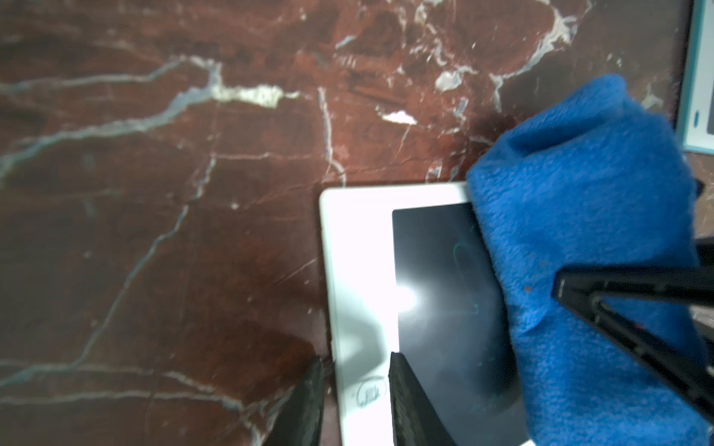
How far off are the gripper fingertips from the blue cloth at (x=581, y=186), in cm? 10.6 centimeters.
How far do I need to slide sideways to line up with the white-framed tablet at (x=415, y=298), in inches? Right by 1.0 inches.
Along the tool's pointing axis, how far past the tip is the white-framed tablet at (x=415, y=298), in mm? 19 millimeters.
